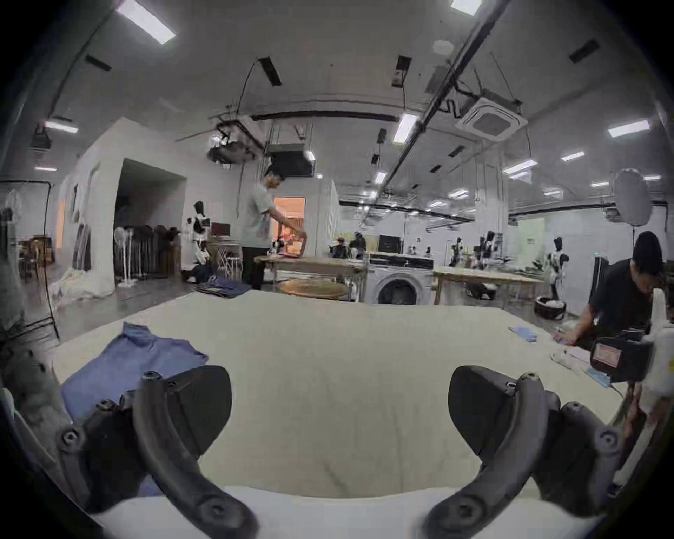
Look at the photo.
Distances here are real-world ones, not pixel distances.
the spot at (318, 326) to the spot at (242, 291) dist:
556 millimeters
viewer distance to the spot at (318, 326):
754 millimeters
the spot at (240, 392) z distance from camera:
341 millimeters
closest to lens, the spot at (242, 291) or the spot at (446, 339):
the spot at (446, 339)
distance camera to the spot at (322, 293):
1816 millimeters
